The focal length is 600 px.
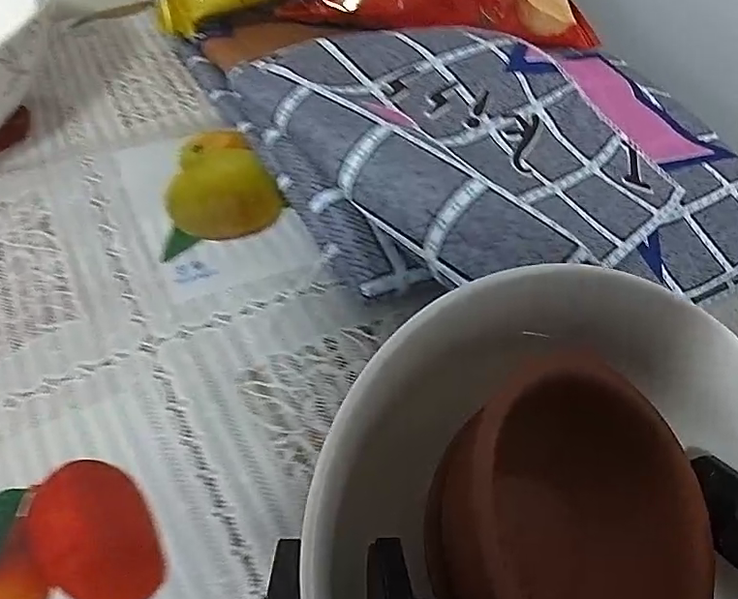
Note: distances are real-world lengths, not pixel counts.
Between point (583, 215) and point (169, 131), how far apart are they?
202 mm

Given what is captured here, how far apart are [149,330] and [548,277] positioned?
5.87 inches

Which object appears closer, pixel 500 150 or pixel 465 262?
pixel 465 262

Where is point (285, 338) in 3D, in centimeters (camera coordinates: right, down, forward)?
(-3.1, 1.4, 21.8)

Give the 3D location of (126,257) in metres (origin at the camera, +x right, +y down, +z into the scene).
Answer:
(-0.098, -0.019, 0.229)

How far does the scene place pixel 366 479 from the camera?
103mm

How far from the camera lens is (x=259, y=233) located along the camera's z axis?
0.249 metres

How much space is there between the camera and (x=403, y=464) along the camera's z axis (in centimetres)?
11.1

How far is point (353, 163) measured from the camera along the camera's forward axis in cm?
21.3

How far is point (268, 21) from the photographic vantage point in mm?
349

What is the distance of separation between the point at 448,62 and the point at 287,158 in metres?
0.101

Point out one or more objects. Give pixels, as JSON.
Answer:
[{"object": "folded grey checked cloth", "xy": [502, 169]}]

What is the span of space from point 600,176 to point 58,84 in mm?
300

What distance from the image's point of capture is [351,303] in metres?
0.233

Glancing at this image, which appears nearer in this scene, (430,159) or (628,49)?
(430,159)

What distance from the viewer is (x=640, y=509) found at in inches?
4.65

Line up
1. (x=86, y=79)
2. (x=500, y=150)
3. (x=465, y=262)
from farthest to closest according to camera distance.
1. (x=86, y=79)
2. (x=500, y=150)
3. (x=465, y=262)

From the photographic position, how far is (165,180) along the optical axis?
256 millimetres
